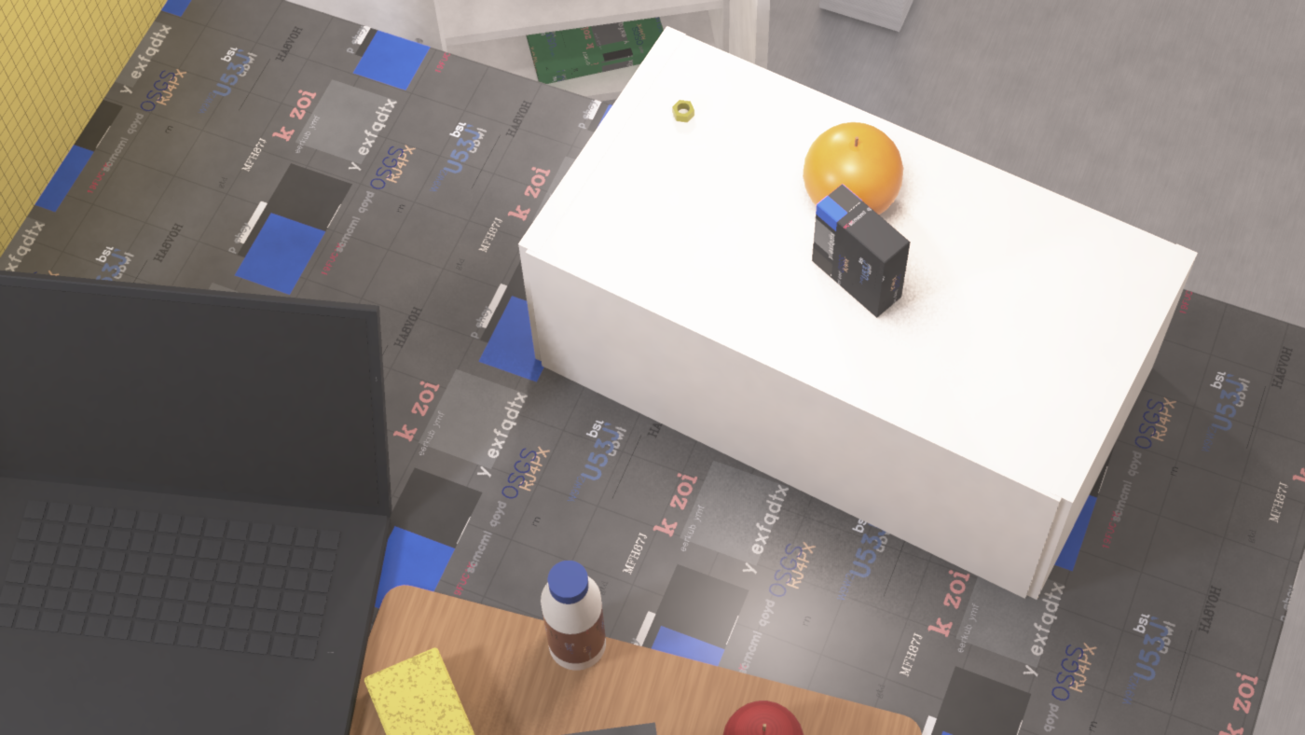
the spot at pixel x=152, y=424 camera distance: 1.67 m
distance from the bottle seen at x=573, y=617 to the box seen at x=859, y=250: 0.35 m
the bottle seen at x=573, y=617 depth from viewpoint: 1.55 m
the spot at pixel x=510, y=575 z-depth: 1.68 m
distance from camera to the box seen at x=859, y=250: 1.53 m
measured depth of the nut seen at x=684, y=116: 1.67 m
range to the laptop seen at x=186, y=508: 1.70 m
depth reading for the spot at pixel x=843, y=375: 1.56 m
